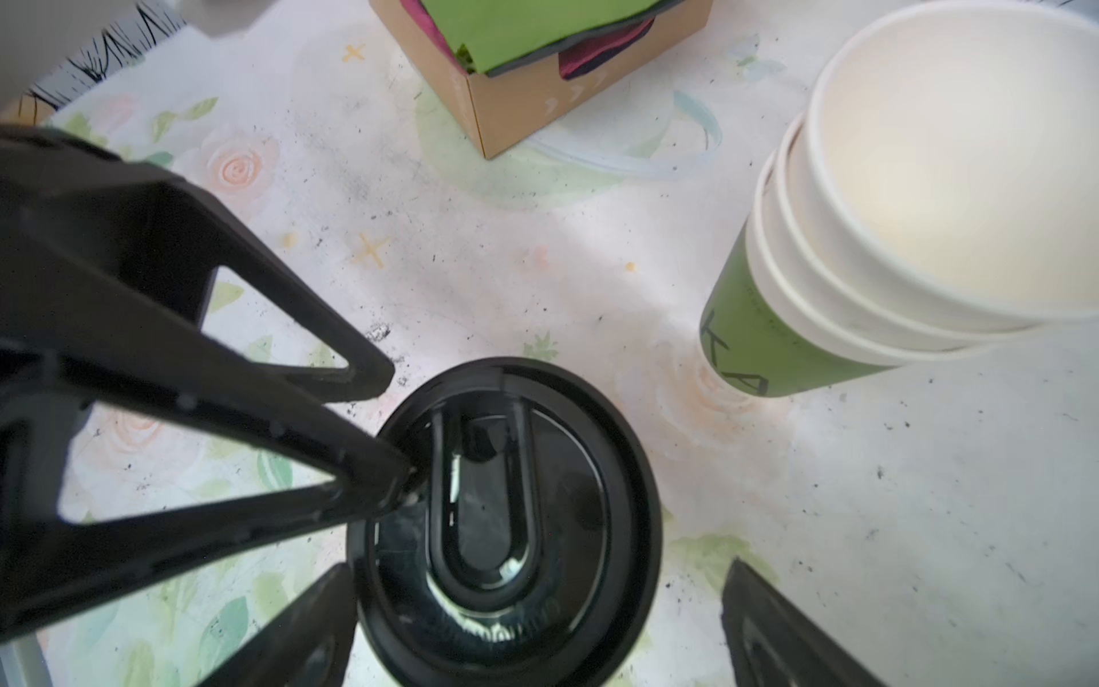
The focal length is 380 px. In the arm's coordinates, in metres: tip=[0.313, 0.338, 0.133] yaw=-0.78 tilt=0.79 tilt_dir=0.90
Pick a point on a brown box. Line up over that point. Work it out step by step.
Brown box: at (524, 101)
Going straight down, the gripper lands at: (559, 536)
Gap right in the image: about -0.016 m
Gap up in the image: about 0.254 m
Image right, in the arm's axes = (cos(yaw), sin(yaw)) = (cos(-0.78), sin(-0.78)) = (0.711, -0.703)
Image up, in the arm's axes = (-sin(yaw), cos(yaw)) = (0.703, 0.711)
Move = gap right * image right + gap up * image up = -0.016 * (0.711, -0.703) + 0.254 * (0.703, 0.711) = (0.167, 0.192) m
New position = tip + move = (0.313, 0.338) + (0.167, 0.192) = (0.480, 0.530) m
Length of the move = sqrt(0.167^2 + 0.192^2) = 0.254 m
Lined up before the move (within 0.02 m)? 0.254 >= 0.02, so no
